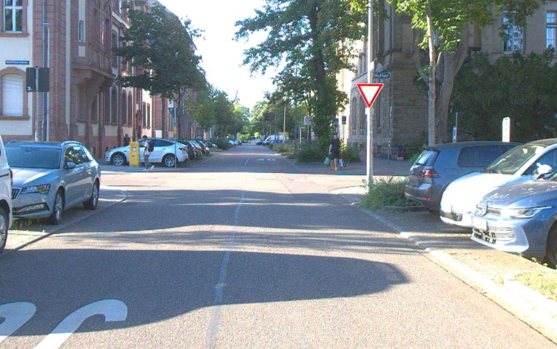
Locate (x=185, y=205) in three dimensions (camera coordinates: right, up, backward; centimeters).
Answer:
(-222, -70, -1667)

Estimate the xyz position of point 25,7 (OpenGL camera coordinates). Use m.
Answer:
(-13.83, 8.69, -38.05)

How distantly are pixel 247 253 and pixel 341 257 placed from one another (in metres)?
1.26

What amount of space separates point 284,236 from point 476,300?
4676 mm

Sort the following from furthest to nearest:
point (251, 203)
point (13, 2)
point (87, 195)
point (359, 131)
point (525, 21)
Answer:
point (359, 131) → point (525, 21) → point (13, 2) → point (251, 203) → point (87, 195)

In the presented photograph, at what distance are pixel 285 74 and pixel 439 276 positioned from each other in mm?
41409

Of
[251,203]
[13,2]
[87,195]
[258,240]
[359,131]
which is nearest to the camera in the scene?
[258,240]

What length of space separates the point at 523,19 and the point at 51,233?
43440 mm

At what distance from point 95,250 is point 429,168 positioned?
6.57 metres

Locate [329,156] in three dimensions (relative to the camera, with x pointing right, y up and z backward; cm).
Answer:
(272, 90, -3703)

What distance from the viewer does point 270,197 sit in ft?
62.8

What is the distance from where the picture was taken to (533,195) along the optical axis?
8.28 m

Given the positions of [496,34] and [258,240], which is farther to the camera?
[496,34]

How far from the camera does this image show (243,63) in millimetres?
44347

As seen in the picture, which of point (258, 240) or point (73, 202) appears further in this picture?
point (73, 202)

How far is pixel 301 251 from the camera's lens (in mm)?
9619

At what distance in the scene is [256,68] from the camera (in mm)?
47586

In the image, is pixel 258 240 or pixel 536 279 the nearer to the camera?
pixel 536 279

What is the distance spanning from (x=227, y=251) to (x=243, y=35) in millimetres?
38427

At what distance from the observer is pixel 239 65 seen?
44870 millimetres

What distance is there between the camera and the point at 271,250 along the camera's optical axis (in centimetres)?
964

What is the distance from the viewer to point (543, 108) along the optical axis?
3871 centimetres

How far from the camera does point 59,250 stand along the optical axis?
986 cm
